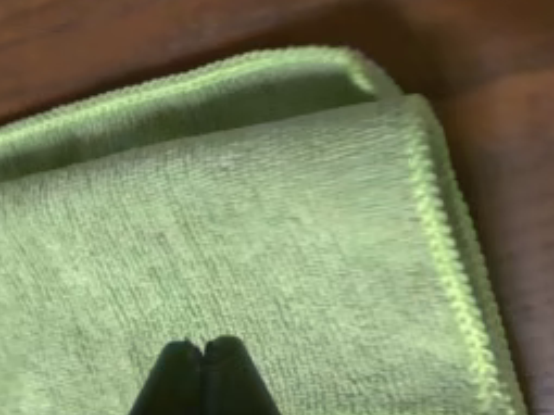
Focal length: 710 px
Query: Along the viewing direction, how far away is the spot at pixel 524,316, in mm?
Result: Depth: 175 millimetres.
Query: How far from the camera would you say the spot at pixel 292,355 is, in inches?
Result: Roughly 6.9 inches from the viewpoint.
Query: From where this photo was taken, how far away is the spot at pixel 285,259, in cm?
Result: I'd say 16.8 centimetres.
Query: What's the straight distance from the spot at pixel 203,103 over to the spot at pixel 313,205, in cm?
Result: It's about 4.6 centimetres.
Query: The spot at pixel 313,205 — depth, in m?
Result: The depth is 0.160 metres.
